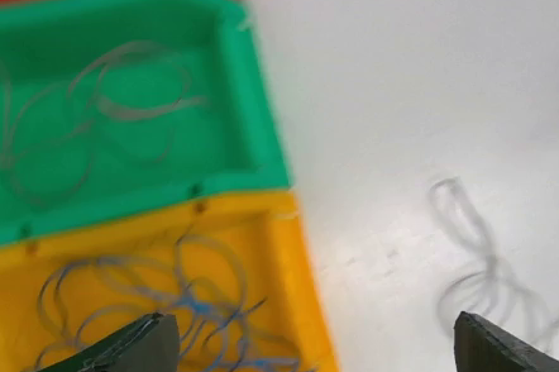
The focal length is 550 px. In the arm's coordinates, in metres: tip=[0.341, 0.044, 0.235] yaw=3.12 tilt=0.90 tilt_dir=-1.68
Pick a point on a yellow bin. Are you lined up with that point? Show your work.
Yellow bin: at (200, 219)
Spot straight below the gripper: (288, 296)
Offset right in the picture ≈ -0.048 m
Offset up in the picture ≈ 0.041 m
Picture right, in the arm's axes = (cos(yaw), sin(yaw)) = (cos(3.12), sin(3.12)) = (-1.000, 0.022)
Picture up, in the arm's axes = (-sin(yaw), cos(yaw)) = (-0.022, -1.000)
Move = offset right · picture right + offset up · picture up = -0.048 · (-1.000, 0.022) + 0.041 · (-0.022, -1.000) = (0.047, -0.042) m
Target = tip + move = (0.341, 0.044) + (0.047, -0.042) = (0.388, 0.002) m
Distance to move = √(0.047² + (-0.042)²) = 0.063 m
Lined up (within 0.02 m)? 0.063 ≥ 0.02, so no
